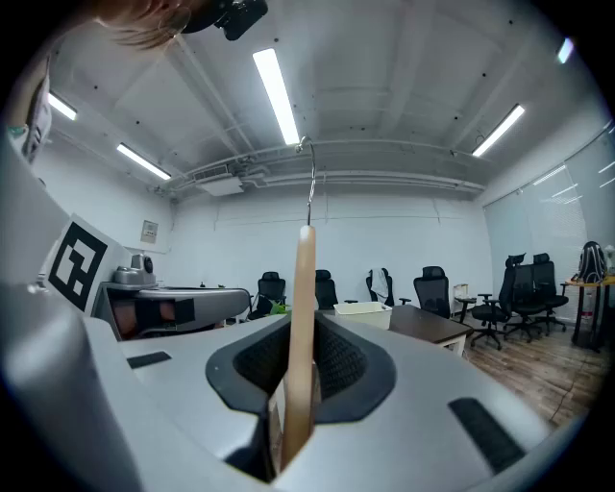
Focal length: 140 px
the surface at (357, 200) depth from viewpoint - 2.77 m
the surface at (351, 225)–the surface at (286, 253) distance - 1.34 m
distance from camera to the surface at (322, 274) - 2.47 m
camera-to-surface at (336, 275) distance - 2.57 m
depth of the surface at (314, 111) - 1.98 m
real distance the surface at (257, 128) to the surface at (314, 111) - 1.07 m
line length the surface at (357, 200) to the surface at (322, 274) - 1.62 m
